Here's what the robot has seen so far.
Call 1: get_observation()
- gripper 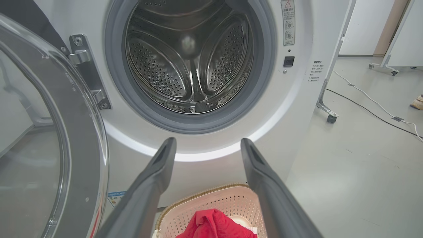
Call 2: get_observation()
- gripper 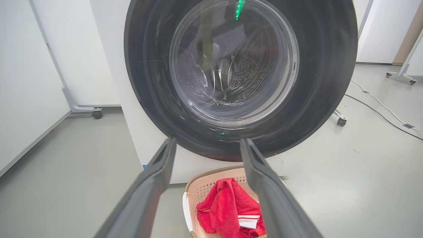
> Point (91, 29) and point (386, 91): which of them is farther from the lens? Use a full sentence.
Checking point (91, 29) against point (386, 91), the farther from the camera turns out to be point (386, 91).
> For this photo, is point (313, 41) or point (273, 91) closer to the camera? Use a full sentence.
Between point (313, 41) and point (273, 91), the lens is nearest to point (313, 41).
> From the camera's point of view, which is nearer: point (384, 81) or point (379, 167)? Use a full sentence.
Point (384, 81) and point (379, 167) differ in depth, and the closer of them is point (379, 167).
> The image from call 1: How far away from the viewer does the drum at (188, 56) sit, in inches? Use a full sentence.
In camera coordinates, the drum at (188, 56) has a depth of 25.0 inches.
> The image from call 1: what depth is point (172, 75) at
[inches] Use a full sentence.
Looking through the camera, point (172, 75) is about 26.6 inches away.
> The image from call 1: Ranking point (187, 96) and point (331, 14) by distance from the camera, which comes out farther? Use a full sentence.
Between point (187, 96) and point (331, 14), the object deeper in the scene is point (187, 96).
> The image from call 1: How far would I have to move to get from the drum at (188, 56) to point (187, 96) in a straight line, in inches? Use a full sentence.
Between the drum at (188, 56) and point (187, 96), the distance is 6.6 inches.
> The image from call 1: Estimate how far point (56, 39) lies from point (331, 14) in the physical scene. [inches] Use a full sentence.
The direct distance between point (331, 14) and point (56, 39) works out to 17.8 inches.
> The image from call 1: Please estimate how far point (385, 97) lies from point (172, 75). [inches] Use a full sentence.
The segment joining point (385, 97) and point (172, 75) has a length of 70.4 inches.
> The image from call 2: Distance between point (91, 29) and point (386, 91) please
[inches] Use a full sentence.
distance from point (91, 29) to point (386, 91) is roughly 102.6 inches
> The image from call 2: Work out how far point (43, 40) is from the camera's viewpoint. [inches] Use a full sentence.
Relative to the camera, point (43, 40) sits at a depth of 32.1 inches.
